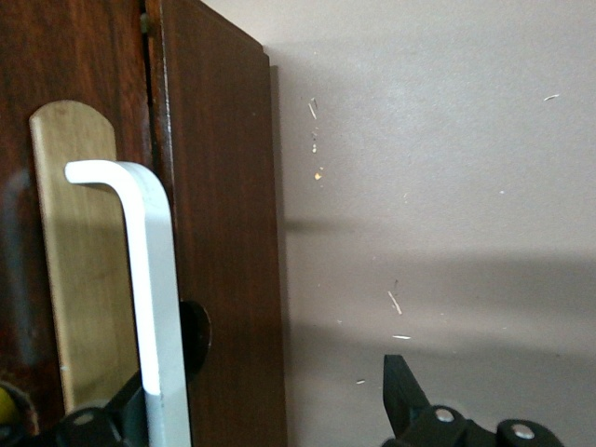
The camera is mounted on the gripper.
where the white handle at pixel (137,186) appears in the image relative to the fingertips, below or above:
above
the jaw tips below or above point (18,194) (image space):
below
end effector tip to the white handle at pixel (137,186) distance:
3.9 inches
